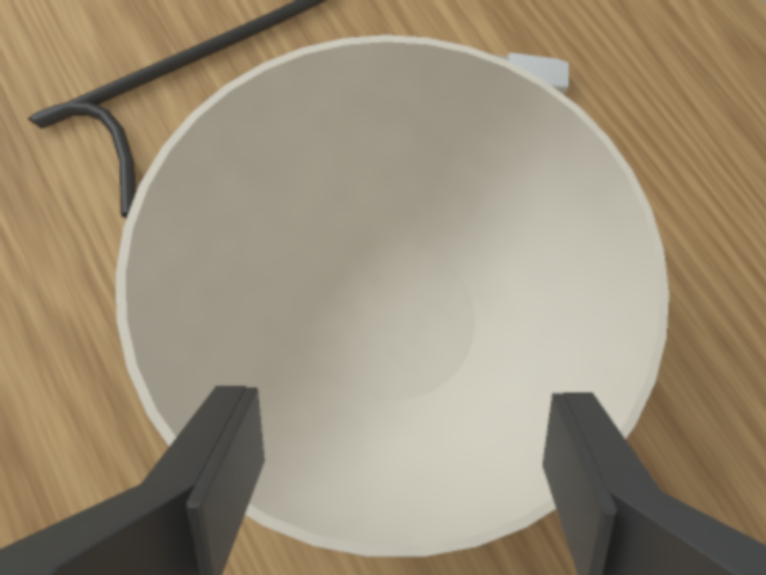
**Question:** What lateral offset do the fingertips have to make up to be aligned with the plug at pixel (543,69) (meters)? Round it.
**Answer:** Looks like 0.07 m right.

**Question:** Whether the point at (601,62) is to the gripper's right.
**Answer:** Yes

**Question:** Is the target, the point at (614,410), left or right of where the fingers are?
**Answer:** Confirmed: right.

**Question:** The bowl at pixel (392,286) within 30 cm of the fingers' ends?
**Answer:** Yes

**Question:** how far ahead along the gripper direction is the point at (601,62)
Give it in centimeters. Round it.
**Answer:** The point at (601,62): 26 cm.

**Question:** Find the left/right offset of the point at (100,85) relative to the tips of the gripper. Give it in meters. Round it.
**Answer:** Probably 0.16 m left.

